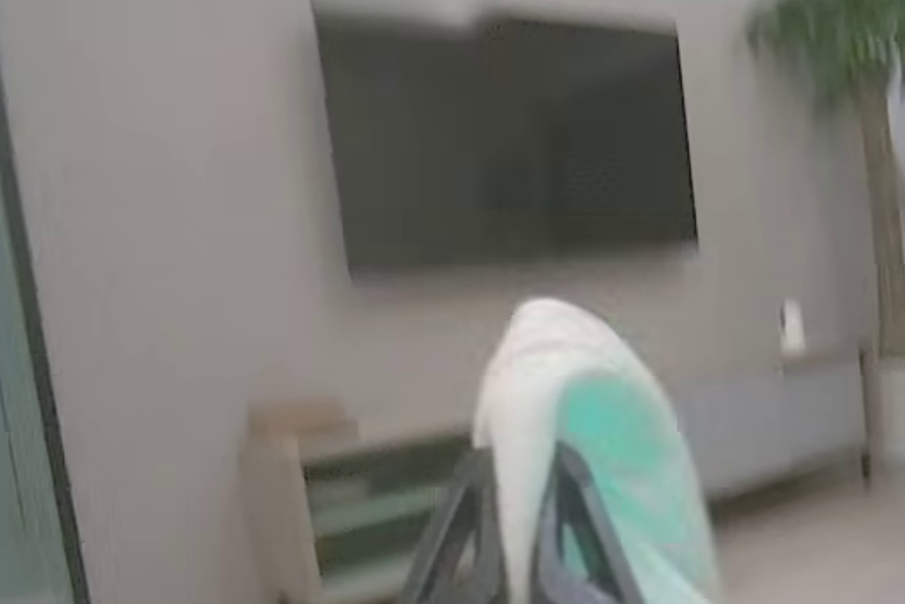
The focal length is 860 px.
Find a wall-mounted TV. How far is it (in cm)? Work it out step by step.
Location: (505, 119)
Opposite edges: (496, 13), (517, 259)
Size in pixels = √((517 − 496)² + (259 − 13)²) = 247 px
Physical size ≈ 68.5 cm
Depth = focal length × physical size ÷ size in pixels = 860 × 68.5 ÷ 247 = 238.5 cm
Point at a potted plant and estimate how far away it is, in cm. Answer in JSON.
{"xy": [869, 26], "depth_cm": 284.1}
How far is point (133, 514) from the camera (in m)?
1.973
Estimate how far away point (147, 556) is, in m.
1.990
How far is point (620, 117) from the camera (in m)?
2.617
